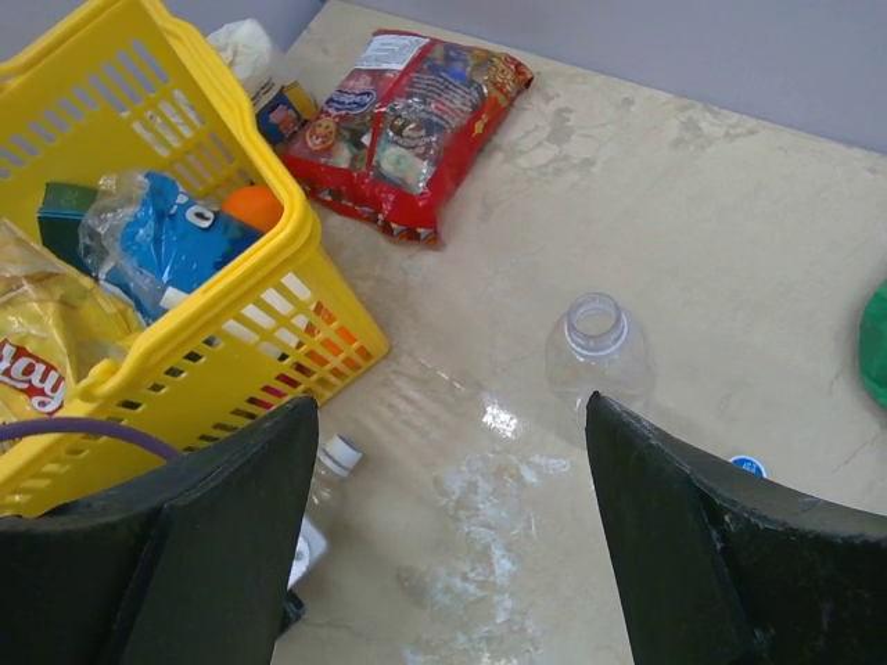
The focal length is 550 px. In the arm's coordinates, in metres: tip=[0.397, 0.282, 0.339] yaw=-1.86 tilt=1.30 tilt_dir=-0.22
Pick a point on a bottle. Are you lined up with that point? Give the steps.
Bottle: at (596, 349)
Going straight down, the gripper lands at: (560, 518)
Error right in the image ≈ 0.042 m
Error up in the image ≈ 0.060 m
Image right, in the arm's axes = (cos(yaw), sin(yaw)) = (cos(-1.86), sin(-1.86)) = (-0.285, -0.958)
Image up, in the arm's axes = (-sin(yaw), cos(yaw)) = (0.958, -0.285)
Move = error right × image right + error up × image up = 0.042 × (-0.285, -0.958) + 0.060 × (0.958, -0.285) = (0.046, -0.057) m
Goal = tip + move = (0.397, 0.282) + (0.046, -0.057) = (0.443, 0.225) m
Distance to move = √(0.046² + (-0.057)²) = 0.073 m
Lined up (within 0.02 m)? 0.073 ≥ 0.02, so no
